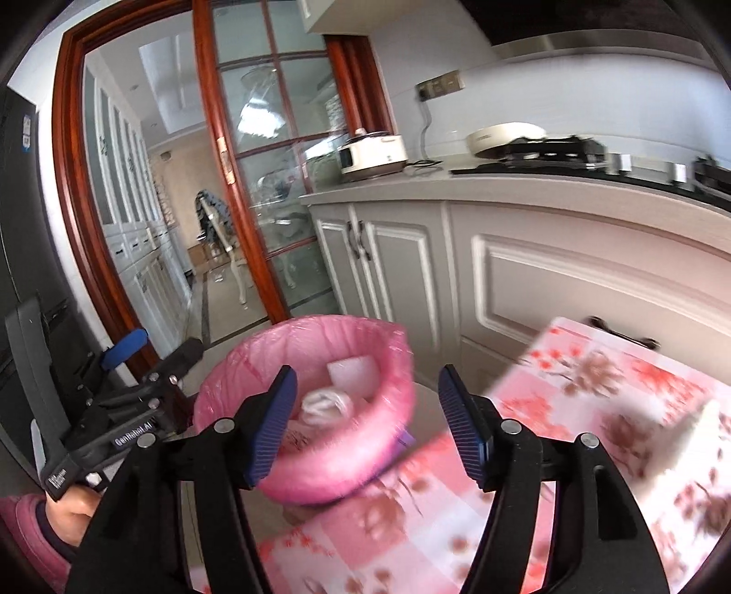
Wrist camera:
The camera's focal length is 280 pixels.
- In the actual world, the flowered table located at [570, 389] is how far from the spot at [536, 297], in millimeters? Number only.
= 216
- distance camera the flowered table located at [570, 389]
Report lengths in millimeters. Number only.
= 250
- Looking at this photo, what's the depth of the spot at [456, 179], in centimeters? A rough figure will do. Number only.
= 44
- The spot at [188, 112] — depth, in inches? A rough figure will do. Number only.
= 118
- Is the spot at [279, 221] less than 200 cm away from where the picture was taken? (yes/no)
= Yes
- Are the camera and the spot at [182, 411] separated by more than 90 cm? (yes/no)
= Yes
